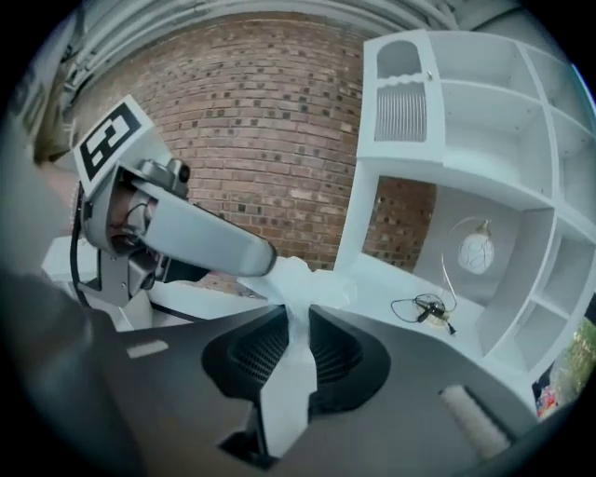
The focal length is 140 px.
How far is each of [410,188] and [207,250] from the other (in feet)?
3.497

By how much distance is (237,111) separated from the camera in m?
0.555

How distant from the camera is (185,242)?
0.216 ft

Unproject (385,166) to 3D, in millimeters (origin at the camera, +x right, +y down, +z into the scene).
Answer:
(329, -273, 469)

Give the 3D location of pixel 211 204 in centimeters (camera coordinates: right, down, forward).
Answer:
(-49.7, -17.6, 69.7)

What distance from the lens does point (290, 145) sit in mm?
643

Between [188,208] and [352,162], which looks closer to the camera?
[188,208]

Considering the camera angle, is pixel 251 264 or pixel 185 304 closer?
pixel 251 264

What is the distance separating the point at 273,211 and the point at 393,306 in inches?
27.68

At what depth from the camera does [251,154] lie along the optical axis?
639 millimetres

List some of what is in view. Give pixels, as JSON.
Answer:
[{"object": "paper", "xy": [296, 317]}]

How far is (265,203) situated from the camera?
2.379 ft

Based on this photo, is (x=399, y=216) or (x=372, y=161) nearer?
(x=372, y=161)

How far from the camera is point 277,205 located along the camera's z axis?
73.3cm

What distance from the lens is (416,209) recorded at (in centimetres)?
79.4

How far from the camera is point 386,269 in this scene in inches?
24.61

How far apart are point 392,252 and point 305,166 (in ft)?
2.633

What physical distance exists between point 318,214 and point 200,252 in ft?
2.374
